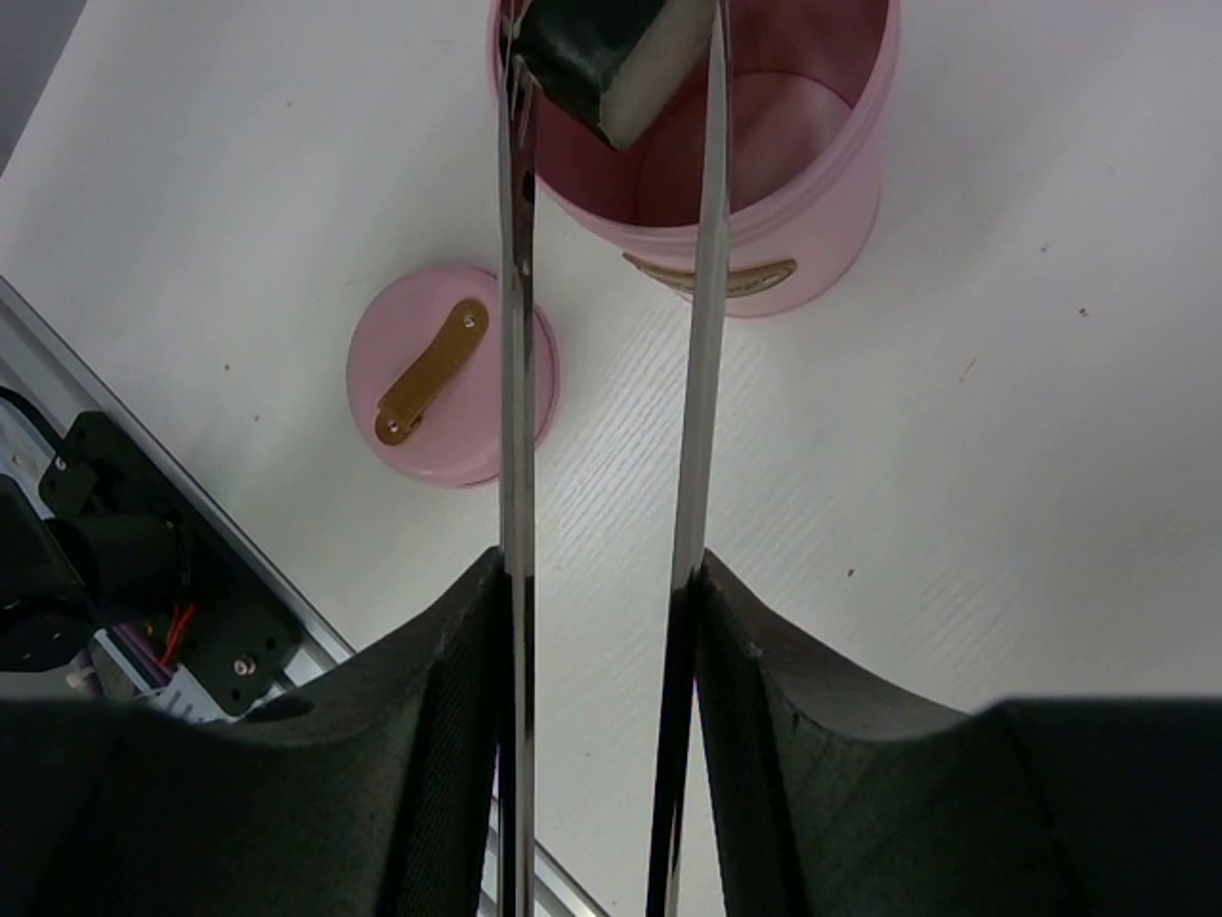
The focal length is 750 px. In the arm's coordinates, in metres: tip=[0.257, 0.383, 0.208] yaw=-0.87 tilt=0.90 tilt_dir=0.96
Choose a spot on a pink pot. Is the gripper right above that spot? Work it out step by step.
Pink pot: at (812, 58)
Going straight down, the gripper lands at: (738, 504)
Offset right in the picture ≈ 0.036 m
Offset up in the picture ≈ 0.182 m
Picture right, in the arm's axes = (cos(yaw), sin(yaw)) = (cos(-0.87), sin(-0.87)) = (0.645, -0.764)
Picture up, in the arm's axes = (-sin(yaw), cos(yaw)) = (0.764, 0.645)
Move = offset right · picture right + offset up · picture up = 0.036 · (0.645, -0.764) + 0.182 · (0.764, 0.645) = (0.162, 0.090) m
Target = tip + move = (0.257, 0.383) + (0.162, 0.090) = (0.419, 0.473) m
Length of the move = √(0.162² + 0.090²) = 0.185 m
Lined up (within 0.02 m)? 0.185 ≥ 0.02, so no
